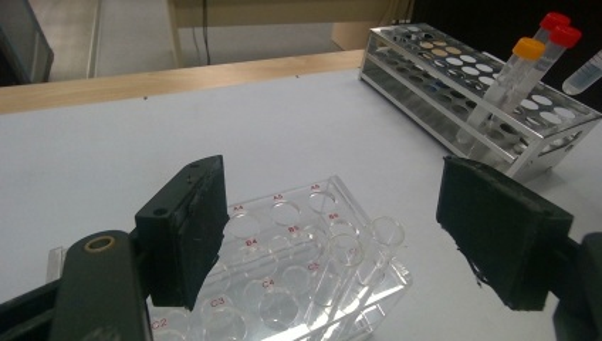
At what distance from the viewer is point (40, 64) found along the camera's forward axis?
1.388 m

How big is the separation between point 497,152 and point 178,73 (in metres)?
0.419

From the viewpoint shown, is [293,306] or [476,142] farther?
[476,142]

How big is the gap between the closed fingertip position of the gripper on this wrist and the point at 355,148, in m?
0.231

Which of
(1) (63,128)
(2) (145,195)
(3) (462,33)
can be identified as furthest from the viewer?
(3) (462,33)

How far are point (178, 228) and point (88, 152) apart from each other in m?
0.284

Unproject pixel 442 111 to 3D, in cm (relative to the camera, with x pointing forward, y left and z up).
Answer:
(33.4, -15.4, 6.4)

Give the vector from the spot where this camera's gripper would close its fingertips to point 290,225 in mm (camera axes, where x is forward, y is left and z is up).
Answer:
(60, 16, -28)

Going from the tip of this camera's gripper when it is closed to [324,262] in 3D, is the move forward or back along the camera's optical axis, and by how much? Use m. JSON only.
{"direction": "forward", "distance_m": 0.044}

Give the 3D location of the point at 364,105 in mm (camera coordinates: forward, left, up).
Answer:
(399, -82, 84)

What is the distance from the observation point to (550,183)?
32.5 centimetres

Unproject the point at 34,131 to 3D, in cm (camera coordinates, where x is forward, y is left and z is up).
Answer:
(30.2, 26.3, 3.9)

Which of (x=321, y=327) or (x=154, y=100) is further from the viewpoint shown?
(x=154, y=100)

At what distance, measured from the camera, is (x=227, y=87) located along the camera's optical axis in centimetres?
39.9

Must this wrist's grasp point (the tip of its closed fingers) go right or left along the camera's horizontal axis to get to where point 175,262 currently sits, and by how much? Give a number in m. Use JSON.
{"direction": "left", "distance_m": 0.037}

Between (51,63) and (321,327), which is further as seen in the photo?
(51,63)

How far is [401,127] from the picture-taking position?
374 mm

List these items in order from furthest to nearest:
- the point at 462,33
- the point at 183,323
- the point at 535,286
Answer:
1. the point at 462,33
2. the point at 183,323
3. the point at 535,286

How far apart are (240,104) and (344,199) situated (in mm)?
234

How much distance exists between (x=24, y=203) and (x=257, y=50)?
2006 mm

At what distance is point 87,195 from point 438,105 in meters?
0.350

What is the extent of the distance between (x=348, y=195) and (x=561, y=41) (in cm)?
25.0

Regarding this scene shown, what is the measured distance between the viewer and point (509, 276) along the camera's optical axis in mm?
73

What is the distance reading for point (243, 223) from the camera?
0.169 m

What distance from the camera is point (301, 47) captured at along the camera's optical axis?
85.94 inches

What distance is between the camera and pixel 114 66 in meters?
1.761

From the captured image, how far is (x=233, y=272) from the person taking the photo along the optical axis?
14.8 cm
